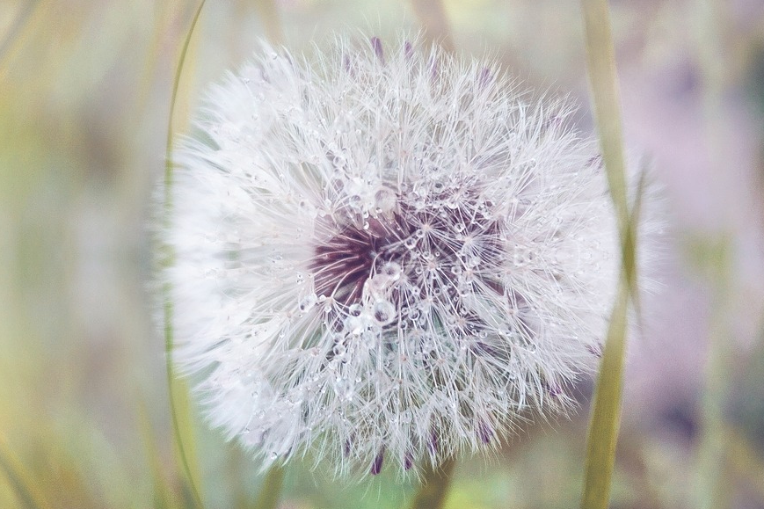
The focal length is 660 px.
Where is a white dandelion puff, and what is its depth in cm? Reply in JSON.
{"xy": [386, 255], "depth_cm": 6.1}
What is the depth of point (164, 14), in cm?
7.2
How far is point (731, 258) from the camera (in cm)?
6.6
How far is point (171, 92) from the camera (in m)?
0.07
